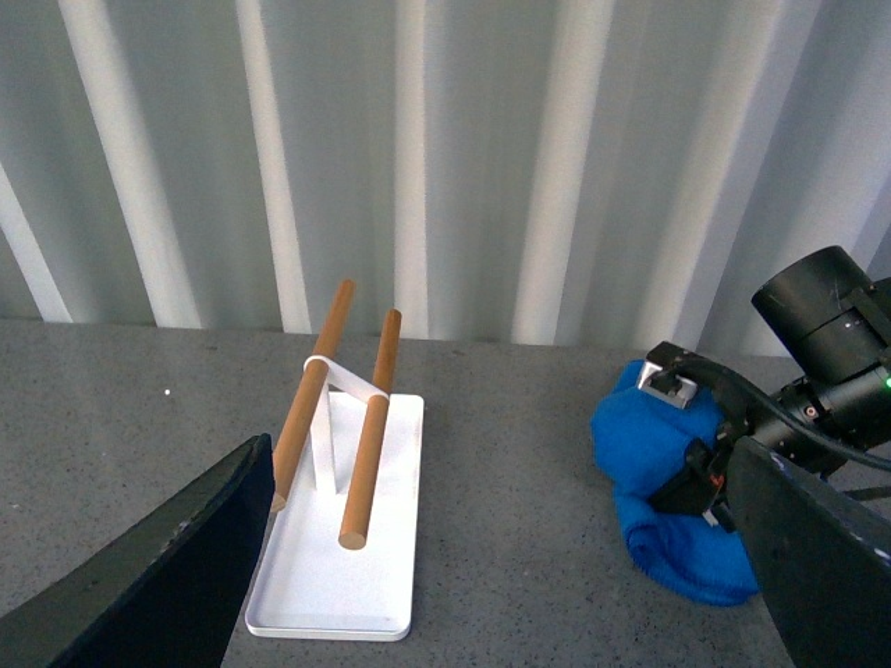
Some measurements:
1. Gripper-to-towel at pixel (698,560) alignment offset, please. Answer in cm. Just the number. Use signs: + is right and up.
(16.4, -24.6)
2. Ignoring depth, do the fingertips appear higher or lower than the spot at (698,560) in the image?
higher
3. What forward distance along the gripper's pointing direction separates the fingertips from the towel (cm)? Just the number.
17.3
